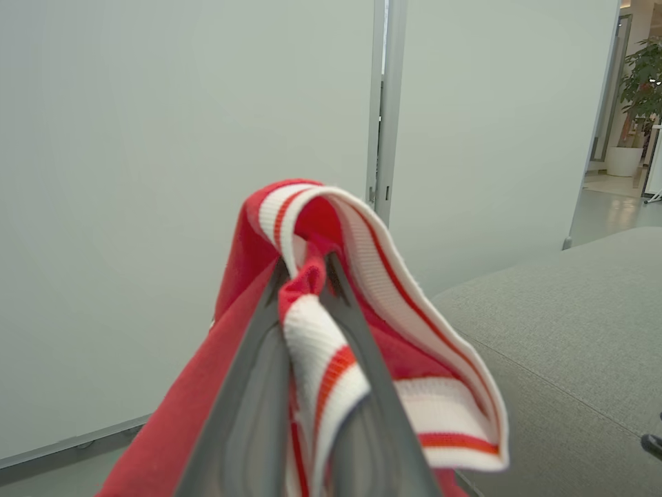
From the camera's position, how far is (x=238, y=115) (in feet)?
1.918

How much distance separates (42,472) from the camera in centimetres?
57.7

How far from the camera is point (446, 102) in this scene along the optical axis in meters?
0.846

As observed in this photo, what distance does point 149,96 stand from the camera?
1.628ft

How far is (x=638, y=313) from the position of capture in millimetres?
555

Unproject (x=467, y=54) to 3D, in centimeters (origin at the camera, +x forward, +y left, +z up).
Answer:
(83.5, -33.5, 47.7)

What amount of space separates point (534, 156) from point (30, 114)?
1284 millimetres

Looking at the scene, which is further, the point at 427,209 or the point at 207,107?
the point at 427,209

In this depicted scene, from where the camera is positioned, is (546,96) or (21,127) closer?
(21,127)

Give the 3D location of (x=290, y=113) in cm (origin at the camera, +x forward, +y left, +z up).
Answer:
(63.9, 7.7, 26.2)

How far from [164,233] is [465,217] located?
825mm

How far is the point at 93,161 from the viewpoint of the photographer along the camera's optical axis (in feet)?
1.574

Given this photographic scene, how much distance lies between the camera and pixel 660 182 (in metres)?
3.436

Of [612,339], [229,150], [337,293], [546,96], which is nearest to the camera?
[337,293]

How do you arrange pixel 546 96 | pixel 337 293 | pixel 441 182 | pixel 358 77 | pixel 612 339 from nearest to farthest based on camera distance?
1. pixel 337 293
2. pixel 612 339
3. pixel 358 77
4. pixel 441 182
5. pixel 546 96

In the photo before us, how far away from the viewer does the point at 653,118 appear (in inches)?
146.89

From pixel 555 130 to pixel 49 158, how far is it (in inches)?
53.61

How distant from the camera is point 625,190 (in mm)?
3935

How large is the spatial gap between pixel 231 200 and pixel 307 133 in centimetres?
20.5

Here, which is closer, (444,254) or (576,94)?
(444,254)

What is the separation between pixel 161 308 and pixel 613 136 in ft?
17.051

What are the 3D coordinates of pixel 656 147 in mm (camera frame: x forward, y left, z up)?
(3391, -3164, 984)

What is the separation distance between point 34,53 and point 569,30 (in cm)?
134.3
